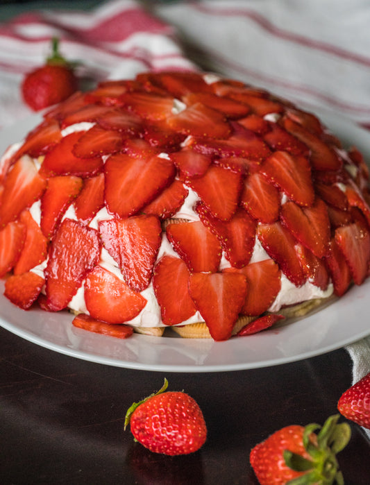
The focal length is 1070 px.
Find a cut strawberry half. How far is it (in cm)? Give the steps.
Position in the image: (69, 261)
Endpoints: (53, 310), (82, 224)
Span in pixels = sqrt((82 - 53)^2 + (310 - 224)^2) = 91 px
True span: about 4.6 cm
Depth = focal length * true span / span in pixels = 1070 * 4.6 / 91 = 54.1 cm
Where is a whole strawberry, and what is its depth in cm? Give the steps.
Position in the image: (167, 422)
Endpoints: (127, 411), (206, 433)
Span in pixels = sqrt((206 - 127)^2 + (433 - 411)^2) = 82 px
True span: about 3.6 cm
Depth = focal length * true span / span in pixels = 1070 * 3.6 / 82 = 47.0 cm
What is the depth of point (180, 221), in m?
0.538
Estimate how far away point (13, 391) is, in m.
0.525
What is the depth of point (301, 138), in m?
0.594
